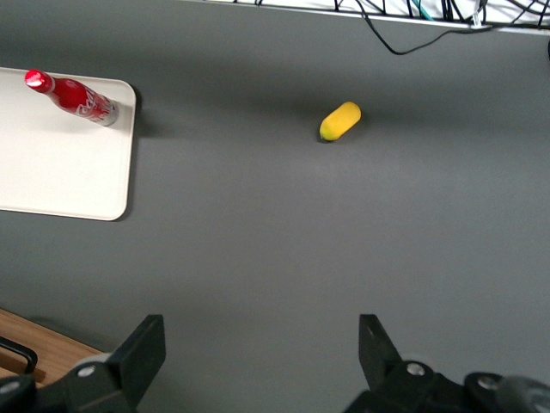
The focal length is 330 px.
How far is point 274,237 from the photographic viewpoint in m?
0.65

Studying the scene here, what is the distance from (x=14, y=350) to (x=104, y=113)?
1.353 feet

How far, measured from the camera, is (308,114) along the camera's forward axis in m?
0.64

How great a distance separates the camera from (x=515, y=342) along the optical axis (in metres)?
0.66

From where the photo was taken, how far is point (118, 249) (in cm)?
64.2

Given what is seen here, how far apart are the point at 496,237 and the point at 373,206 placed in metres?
0.26

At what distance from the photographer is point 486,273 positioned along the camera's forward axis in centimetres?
65.6

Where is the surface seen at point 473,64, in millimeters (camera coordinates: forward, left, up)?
(641, -381, 279)

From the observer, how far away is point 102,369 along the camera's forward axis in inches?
3.86

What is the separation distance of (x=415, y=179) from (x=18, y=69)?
79.2cm

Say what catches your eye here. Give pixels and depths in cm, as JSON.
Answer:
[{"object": "coke bottle", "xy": [74, 95], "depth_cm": 50.6}]

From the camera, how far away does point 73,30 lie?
624 mm

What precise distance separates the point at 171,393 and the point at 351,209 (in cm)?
51.2

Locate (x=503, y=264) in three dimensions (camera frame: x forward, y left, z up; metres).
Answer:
(0.657, -0.448, -0.116)

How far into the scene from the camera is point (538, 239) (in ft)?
2.15
